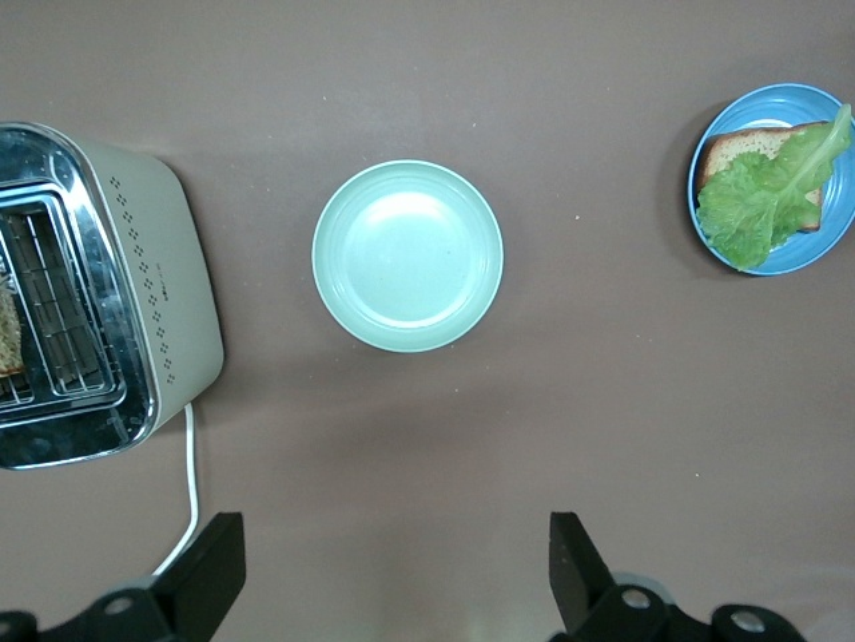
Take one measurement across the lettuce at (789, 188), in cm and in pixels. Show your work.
Actual size ~ 9.1 cm
Endpoints: (766, 156), (815, 223)
Size in pixels = sqrt((815 - 766)**2 + (223 - 156)**2) = 83 px
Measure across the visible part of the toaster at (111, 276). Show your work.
Actual size ~ 24.1 cm
Endpoints: (111, 146), (111, 452)
Size in pixels = 452 - 146 = 306 px
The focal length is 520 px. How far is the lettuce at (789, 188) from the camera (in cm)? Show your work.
Depth = focal length * actual size / size in pixels = 520 * 9.1 / 83 = 57.0 cm
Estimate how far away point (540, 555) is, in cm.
63.9
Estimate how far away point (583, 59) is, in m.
0.532
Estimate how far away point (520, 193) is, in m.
0.554
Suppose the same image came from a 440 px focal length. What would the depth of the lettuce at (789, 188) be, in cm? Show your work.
Depth = focal length * actual size / size in pixels = 440 * 9.1 / 83 = 48.2 cm
